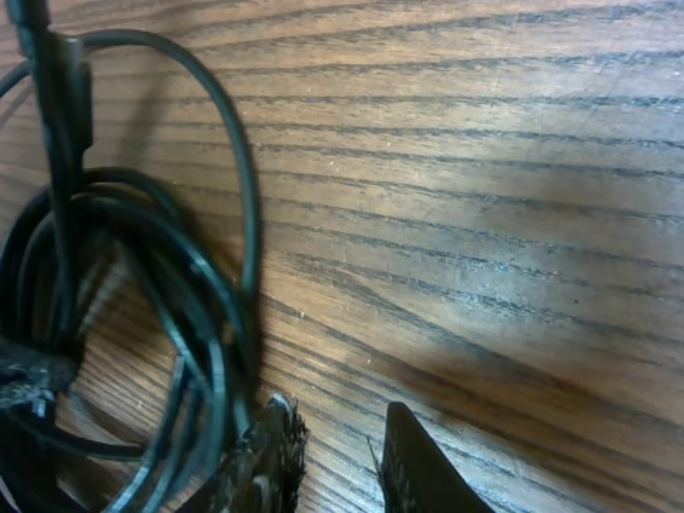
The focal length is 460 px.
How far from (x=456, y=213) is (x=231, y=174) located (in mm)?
66

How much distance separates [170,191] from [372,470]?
100 mm

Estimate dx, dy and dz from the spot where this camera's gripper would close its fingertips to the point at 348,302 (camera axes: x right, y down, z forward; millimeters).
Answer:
(1, -23, 23)

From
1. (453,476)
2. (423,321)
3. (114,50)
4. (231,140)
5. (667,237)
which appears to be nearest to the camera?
(453,476)

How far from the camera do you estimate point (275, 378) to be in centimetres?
12.8

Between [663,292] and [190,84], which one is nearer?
[663,292]

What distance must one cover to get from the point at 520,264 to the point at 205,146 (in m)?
0.094

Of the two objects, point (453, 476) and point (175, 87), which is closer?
point (453, 476)

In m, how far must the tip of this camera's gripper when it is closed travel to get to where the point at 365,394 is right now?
0.022

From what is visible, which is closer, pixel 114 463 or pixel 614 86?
pixel 614 86

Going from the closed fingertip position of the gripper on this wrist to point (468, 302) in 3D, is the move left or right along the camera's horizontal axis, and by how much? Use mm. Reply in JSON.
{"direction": "right", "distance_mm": 28}

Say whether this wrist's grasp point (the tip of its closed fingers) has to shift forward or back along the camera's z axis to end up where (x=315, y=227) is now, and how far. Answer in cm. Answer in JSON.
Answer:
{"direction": "forward", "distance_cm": 2.6}

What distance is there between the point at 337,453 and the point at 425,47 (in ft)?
0.338

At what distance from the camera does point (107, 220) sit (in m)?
0.147

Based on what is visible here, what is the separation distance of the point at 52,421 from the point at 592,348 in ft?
0.597

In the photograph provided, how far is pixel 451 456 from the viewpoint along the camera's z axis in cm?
10.7

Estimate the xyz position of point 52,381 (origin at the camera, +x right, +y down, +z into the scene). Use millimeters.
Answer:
(-101, 44, 162)

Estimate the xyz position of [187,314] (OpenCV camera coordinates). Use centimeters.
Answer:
(-4.5, 1.7, 13.4)

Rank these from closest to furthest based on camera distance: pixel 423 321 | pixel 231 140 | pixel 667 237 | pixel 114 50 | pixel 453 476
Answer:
pixel 453 476
pixel 667 237
pixel 423 321
pixel 231 140
pixel 114 50

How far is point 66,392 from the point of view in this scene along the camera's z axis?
17.0 cm

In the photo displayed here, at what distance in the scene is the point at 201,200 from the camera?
13.8cm

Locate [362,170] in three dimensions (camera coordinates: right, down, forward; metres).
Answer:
(0.005, -0.021, 0.115)

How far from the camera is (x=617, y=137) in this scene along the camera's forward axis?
90 mm

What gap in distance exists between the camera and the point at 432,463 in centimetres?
6.7

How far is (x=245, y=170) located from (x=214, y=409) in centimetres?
6.7

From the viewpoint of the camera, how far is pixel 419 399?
4.33 inches

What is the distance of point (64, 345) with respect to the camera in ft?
0.535
